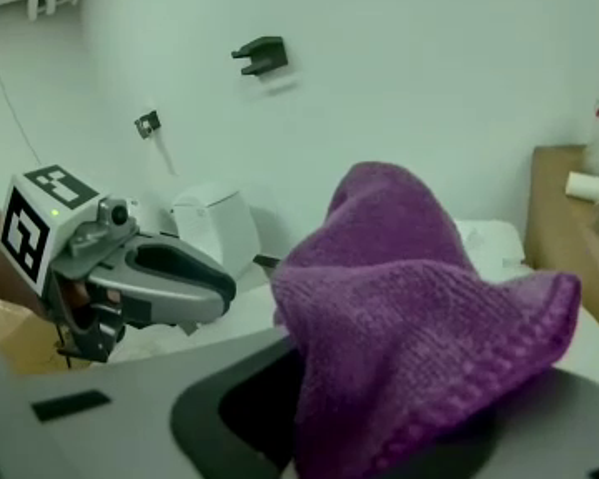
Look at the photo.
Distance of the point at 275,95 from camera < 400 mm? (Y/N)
N

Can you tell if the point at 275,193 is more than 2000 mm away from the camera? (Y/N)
N

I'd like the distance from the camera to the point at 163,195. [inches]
~75.2 in

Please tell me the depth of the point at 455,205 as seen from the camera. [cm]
~68.6 cm

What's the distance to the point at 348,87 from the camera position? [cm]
~66.4 cm

